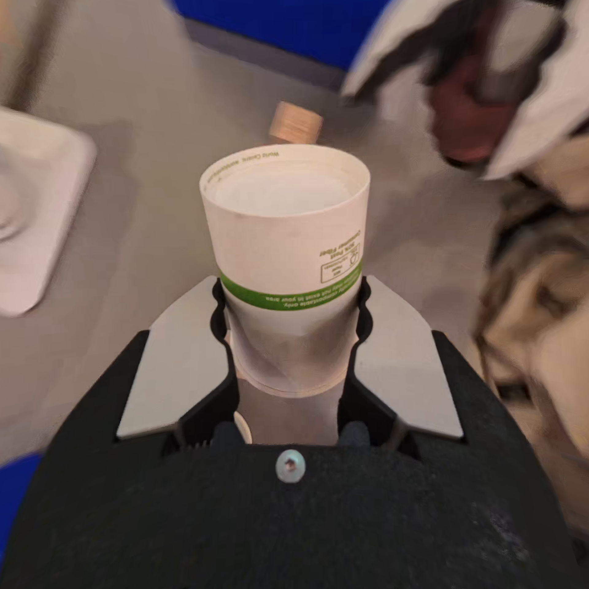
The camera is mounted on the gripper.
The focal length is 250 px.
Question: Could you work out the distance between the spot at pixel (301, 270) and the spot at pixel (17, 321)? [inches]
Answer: 14.8 inches

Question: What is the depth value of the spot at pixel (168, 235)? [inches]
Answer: 11.4 inches

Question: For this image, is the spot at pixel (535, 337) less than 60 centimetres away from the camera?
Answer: yes

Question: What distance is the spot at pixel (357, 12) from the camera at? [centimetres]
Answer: 23.4 centimetres

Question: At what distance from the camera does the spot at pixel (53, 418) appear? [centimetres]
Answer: 27.5 centimetres

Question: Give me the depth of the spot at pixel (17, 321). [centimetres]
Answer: 28.2 centimetres

